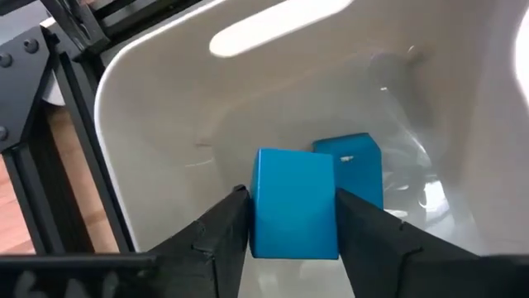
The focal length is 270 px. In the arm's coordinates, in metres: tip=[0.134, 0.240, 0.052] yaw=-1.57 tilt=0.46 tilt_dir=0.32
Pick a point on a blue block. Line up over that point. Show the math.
Blue block: at (295, 203)
Where the gripper would land: (291, 197)
Offset right in the picture ≈ 0.002 m
Offset up in the picture ≈ -0.001 m
Picture right, in the arm's axes = (cos(yaw), sin(yaw)) = (cos(-1.57), sin(-1.57)) = (0.001, -1.000)
Picture up, in the arm's axes = (-sin(yaw), cos(yaw)) = (1.000, 0.001)
Move = offset right × picture right + offset up × picture up = 0.002 × (0.001, -1.000) + (-0.001) × (1.000, 0.001) = (-0.001, -0.002) m
New position = tip + move = (0.134, 0.240) + (-0.001, -0.002) = (0.133, 0.238) m
Distance to move = √((-0.001)² + (-0.002)²) = 0.002 m
Lined up already (within 0.02 m)? 0.002 < 0.02, so yes
